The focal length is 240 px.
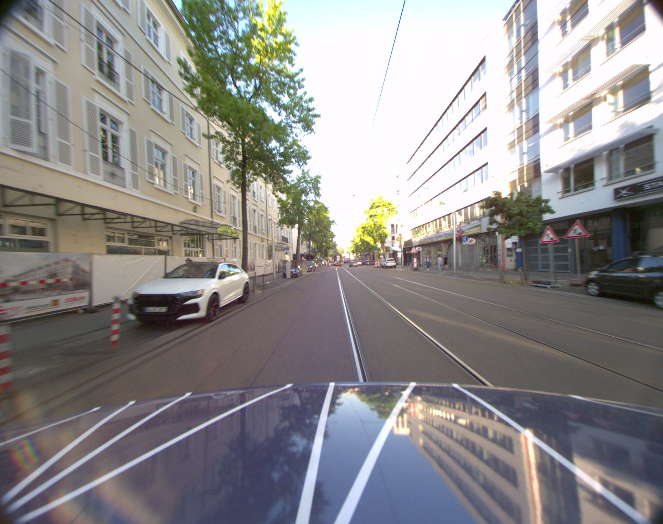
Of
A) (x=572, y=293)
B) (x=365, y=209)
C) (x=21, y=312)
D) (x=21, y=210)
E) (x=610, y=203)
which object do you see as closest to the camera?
(x=21, y=312)

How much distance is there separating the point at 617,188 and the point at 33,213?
23.4m

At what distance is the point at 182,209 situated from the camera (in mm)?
14474

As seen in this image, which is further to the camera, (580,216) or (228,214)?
(228,214)

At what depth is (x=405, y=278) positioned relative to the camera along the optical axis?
1926 centimetres

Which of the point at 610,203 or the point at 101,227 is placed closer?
the point at 101,227

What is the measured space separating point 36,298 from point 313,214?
23407 mm

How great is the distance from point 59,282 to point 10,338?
6.22 ft

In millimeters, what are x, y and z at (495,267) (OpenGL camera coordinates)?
(14616, -468, -21259)

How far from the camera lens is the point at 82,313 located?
7983mm

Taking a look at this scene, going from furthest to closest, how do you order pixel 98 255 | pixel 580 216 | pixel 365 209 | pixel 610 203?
pixel 365 209
pixel 580 216
pixel 610 203
pixel 98 255

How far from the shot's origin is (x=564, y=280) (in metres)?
13.5

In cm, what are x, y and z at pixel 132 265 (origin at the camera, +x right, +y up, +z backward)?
(-819, -15, -985)

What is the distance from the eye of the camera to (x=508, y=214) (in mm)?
12602

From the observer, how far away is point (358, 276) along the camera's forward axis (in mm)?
23925

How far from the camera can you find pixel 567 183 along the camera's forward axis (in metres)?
15.4

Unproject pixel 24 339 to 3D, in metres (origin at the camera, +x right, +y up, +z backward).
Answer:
(-7.36, -1.86, -5.74)

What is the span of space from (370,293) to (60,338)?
1039cm

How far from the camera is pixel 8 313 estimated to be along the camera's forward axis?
20.1ft

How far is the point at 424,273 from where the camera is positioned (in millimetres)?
24831

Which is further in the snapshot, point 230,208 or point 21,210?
point 230,208

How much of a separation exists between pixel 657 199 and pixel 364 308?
1358 centimetres

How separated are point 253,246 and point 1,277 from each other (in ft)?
68.6
